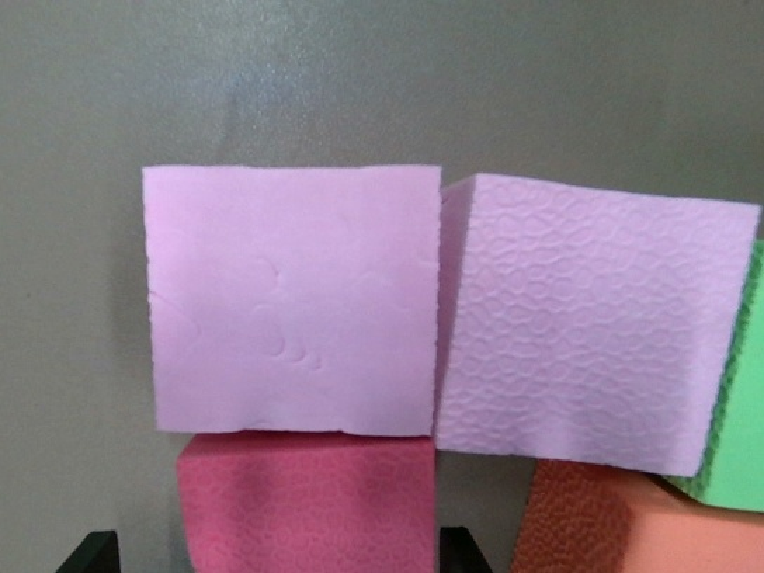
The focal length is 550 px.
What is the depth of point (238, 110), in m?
0.168
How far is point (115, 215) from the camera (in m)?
0.176
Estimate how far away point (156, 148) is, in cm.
17.1
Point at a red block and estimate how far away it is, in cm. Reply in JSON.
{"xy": [308, 555], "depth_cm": 12.9}
